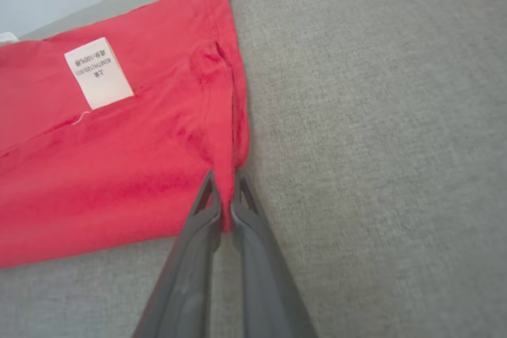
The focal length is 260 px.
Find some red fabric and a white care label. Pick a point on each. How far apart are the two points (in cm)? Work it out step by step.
Red fabric: pixel (37, 184), depth ≈ 14.8 cm
White care label: pixel (90, 58), depth ≈ 14.1 cm
Difference in the image plane ≈ 7.9 cm
Depth difference = 14.8 - 14.1 = 0.7 cm
Distance = sqrt(difference in the image plane^2 + depth difference^2) = sqrt(7.9^2 + 0.7^2) = 7.9 cm
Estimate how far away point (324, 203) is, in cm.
10.9
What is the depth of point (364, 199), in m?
0.105
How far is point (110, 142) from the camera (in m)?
0.157
